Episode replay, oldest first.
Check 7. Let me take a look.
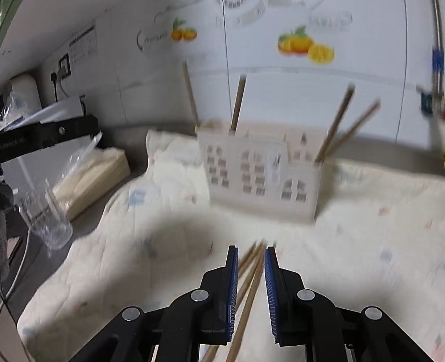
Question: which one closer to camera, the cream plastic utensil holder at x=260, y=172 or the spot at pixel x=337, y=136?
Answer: cream plastic utensil holder at x=260, y=172

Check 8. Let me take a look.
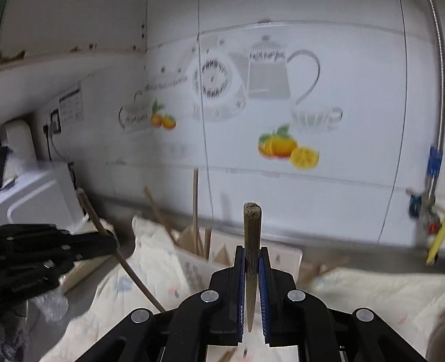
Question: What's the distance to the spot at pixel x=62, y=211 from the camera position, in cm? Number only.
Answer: 51.5

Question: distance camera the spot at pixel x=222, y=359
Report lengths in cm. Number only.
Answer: 26.4

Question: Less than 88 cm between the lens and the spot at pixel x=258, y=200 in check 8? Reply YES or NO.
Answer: YES

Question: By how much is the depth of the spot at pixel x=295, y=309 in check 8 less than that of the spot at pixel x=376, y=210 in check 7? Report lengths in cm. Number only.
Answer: 25.9

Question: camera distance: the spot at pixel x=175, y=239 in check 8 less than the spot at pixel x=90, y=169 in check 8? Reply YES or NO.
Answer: YES

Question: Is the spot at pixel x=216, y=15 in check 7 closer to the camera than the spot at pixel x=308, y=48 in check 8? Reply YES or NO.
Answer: NO

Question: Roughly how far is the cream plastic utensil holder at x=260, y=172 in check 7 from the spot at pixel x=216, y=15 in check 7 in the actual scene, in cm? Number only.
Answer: 31.7

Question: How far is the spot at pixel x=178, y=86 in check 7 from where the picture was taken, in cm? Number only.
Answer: 46.3

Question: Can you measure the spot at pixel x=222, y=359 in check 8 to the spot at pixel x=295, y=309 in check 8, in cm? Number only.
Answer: 30.3

